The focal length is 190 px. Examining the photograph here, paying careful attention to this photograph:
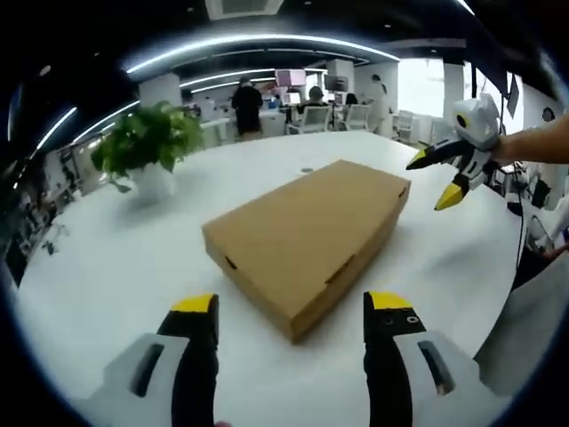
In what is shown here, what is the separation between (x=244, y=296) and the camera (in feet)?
0.735

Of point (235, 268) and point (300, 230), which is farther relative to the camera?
point (300, 230)

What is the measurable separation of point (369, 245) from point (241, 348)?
18.2 cm

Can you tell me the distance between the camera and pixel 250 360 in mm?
151

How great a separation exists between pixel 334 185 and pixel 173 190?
50.0 cm

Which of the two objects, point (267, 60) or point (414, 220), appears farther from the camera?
point (267, 60)

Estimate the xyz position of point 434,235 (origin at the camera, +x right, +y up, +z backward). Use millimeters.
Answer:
(277, -45, -286)

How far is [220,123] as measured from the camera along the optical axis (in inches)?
107.99

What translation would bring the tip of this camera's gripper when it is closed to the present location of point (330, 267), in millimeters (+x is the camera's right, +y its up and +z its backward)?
(35, 4, -25)

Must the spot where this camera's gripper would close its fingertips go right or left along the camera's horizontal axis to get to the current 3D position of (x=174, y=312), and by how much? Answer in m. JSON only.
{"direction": "left", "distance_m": 0.057}

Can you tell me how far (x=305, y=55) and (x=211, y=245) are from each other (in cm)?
650.1

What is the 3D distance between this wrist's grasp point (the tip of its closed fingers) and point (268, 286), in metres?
0.021

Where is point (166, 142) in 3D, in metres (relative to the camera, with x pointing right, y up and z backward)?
(-0.335, 0.185, -0.399)

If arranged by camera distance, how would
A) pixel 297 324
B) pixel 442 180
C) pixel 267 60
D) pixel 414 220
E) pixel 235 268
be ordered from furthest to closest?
pixel 267 60 → pixel 442 180 → pixel 414 220 → pixel 235 268 → pixel 297 324

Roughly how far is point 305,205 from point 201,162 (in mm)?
711

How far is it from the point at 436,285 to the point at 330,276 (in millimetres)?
201

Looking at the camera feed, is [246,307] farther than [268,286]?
Yes

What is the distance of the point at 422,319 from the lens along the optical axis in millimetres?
164

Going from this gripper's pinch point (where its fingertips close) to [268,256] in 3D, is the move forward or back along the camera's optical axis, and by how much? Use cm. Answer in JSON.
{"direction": "forward", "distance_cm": 3.9}

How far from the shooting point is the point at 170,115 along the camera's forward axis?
0.393 m

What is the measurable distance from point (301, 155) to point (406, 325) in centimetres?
69.3

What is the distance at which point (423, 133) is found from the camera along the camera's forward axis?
12.173ft

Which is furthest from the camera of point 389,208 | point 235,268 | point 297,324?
point 389,208

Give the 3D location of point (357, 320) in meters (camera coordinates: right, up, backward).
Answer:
(0.078, -0.128, -0.185)

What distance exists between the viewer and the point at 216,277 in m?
0.250

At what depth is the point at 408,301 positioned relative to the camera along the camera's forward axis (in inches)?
7.58

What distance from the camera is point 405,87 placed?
3748 millimetres
